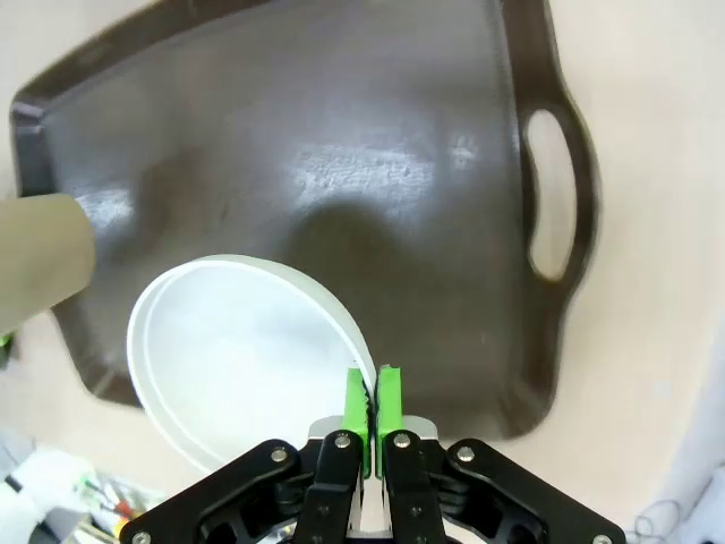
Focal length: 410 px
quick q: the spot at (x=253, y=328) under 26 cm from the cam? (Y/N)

Y

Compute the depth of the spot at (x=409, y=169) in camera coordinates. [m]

I'd estimate 0.209 m.

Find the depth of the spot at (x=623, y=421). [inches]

Looks like 9.4 in.

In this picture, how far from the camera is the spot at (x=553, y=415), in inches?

It's about 9.8 in away.

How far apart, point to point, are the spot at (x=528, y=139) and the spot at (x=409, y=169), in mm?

Estimated: 64 mm.

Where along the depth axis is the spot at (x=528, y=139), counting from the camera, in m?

Estimated at 0.190 m.

